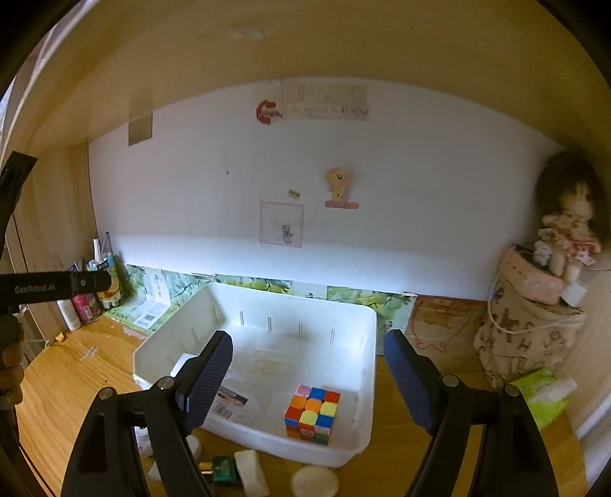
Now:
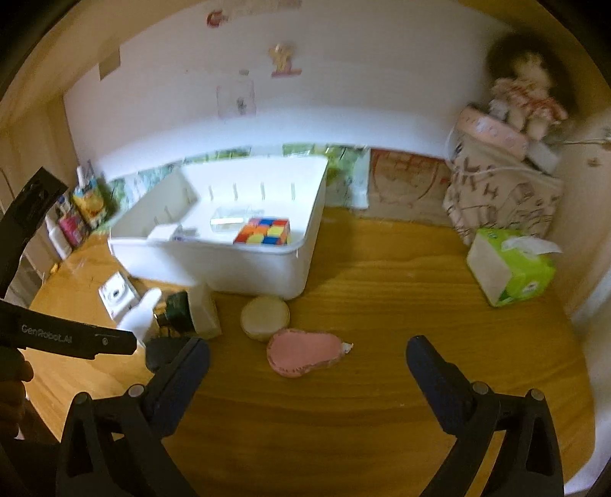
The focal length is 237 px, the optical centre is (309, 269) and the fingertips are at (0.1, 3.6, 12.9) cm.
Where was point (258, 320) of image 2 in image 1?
[312, 494]
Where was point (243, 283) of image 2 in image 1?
[295, 457]
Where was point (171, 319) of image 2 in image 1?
[219, 482]
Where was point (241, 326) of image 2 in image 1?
[292, 491]
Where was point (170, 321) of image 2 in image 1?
[218, 483]
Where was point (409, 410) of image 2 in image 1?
out of view
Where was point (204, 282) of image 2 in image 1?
[249, 445]
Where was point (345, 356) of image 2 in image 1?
out of view
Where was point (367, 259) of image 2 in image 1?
[407, 420]
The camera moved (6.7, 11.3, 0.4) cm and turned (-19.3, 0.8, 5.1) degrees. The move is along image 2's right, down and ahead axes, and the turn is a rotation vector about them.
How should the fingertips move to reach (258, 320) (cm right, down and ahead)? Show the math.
Same point in image 1: (312, 494)
Lens distortion: too large to triangulate
Depth ≈ 23.3 cm
Right of the camera = (x - centre x) · depth / focal length = (258 - 309) · 23.3 / 237 = -5.0 cm
Down from the camera = (y - centre y) · depth / focal length = (320 - 269) · 23.3 / 237 = 5.0 cm
Offset = (right, down, depth) - fingertips = (-5.0, 5.0, 23.3) - (0.1, 3.6, 12.9) = (-5.1, 1.4, 10.4) cm
Would the fingertips close on that exact spot? no
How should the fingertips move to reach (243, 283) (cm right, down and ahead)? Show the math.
Same point in image 1: (295, 457)
Lens distortion: too large to triangulate
Depth ≈ 25.0 cm
Right of the camera ≈ -7.2 cm
Down from the camera ≈ 1.5 cm
Offset = (right, down, depth) - fingertips = (-7.2, 1.5, 25.0) - (0.1, 3.6, 12.9) = (-7.3, -2.1, 12.1) cm
Would the fingertips close on that exact spot? no
